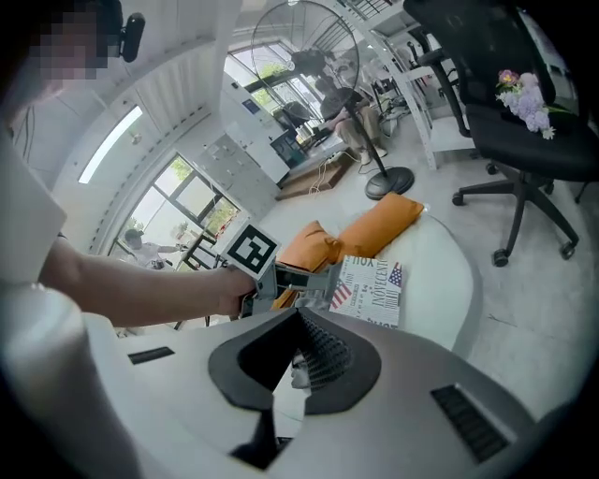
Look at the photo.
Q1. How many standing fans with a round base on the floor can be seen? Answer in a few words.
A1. One standing fan

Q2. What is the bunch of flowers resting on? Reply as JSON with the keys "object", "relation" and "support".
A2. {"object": "bunch of flowers", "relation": "on", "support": "black office chair"}

Q3. What's the camera-distance offset of the spot at [293, 128] beyond the book located at [370, 291] (meters)?
A3. Depth difference is 3.05 m.

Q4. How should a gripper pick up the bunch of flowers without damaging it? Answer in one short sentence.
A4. Grip it gently by the stems and avoid squeezing the petals.

